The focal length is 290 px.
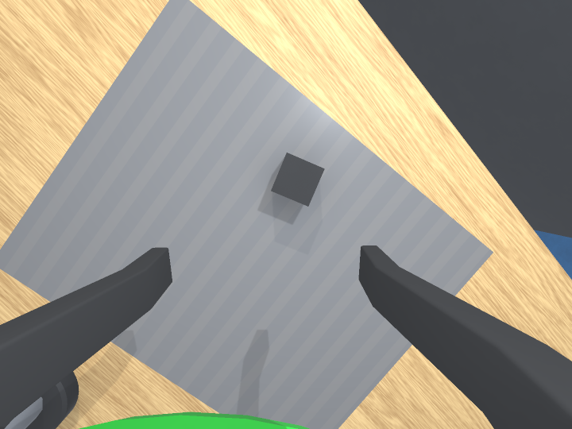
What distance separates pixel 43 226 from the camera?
0.29 meters

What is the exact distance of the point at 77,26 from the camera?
26.4 cm

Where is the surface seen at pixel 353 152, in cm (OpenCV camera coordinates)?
(6.7, -6.2, 28.5)

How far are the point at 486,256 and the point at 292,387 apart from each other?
9.92 inches

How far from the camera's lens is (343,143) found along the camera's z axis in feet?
0.93

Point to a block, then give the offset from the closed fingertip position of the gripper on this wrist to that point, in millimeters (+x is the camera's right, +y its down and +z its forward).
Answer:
(297, 179), offset (20, -55, 110)

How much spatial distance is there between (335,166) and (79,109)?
0.25 metres

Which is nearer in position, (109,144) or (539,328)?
(109,144)

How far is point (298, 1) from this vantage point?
26.6cm

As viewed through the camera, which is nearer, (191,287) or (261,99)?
(261,99)

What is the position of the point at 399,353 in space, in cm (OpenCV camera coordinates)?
(12.4, 15.3, 31.6)

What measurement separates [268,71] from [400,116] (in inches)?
5.29

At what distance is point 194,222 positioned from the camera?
291 millimetres

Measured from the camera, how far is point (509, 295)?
310 mm

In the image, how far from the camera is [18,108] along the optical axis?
0.27 m

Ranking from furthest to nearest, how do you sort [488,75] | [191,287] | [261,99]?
[488,75] > [191,287] > [261,99]

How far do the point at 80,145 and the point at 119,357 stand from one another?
22.3 centimetres

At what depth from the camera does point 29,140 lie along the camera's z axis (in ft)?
0.91
